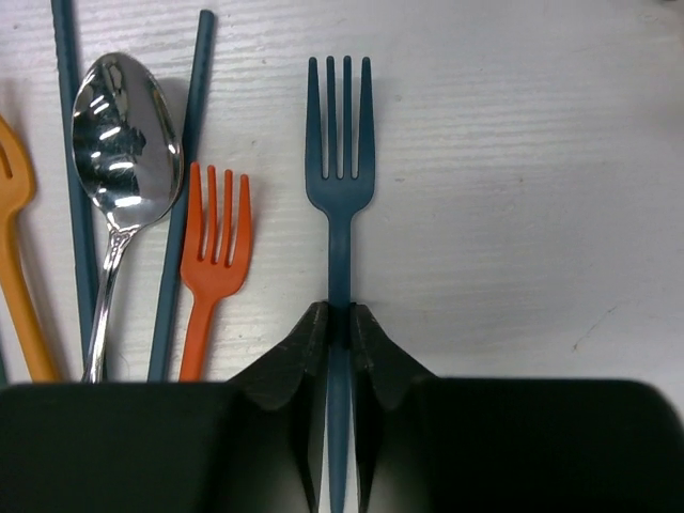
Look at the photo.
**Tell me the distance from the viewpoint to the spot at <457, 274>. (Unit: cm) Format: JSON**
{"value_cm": 14.7}

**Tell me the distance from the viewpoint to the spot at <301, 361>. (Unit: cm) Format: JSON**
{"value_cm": 9.2}

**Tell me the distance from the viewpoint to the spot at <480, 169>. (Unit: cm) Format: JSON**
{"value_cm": 13.8}

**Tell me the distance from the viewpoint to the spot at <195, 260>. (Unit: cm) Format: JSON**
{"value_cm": 14.3}

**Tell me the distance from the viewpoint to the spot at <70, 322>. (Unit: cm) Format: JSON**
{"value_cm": 15.2}

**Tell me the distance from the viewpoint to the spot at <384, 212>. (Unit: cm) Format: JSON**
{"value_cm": 14.2}

